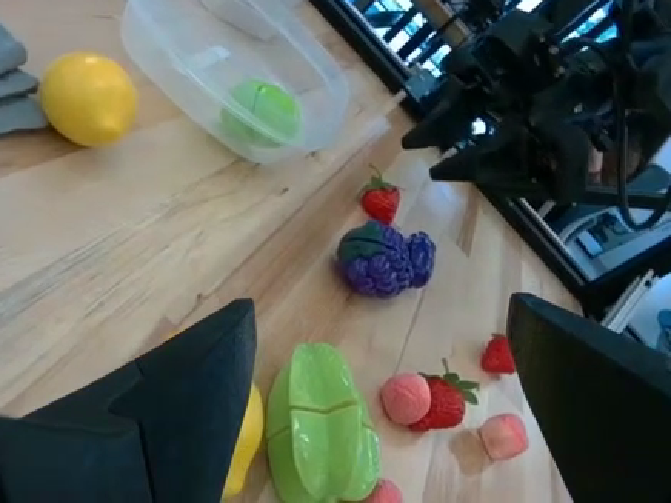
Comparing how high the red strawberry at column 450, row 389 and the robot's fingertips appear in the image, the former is lower.
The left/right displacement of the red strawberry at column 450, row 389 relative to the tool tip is 6.2 centimeters to the right.
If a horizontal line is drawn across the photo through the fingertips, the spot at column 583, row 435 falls below it.
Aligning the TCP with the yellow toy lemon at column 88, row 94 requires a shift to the left.
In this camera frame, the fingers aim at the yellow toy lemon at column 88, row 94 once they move up.
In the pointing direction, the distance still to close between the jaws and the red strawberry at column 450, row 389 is 16.2 centimeters.
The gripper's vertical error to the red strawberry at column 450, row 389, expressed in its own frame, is 14.3 centimeters down.
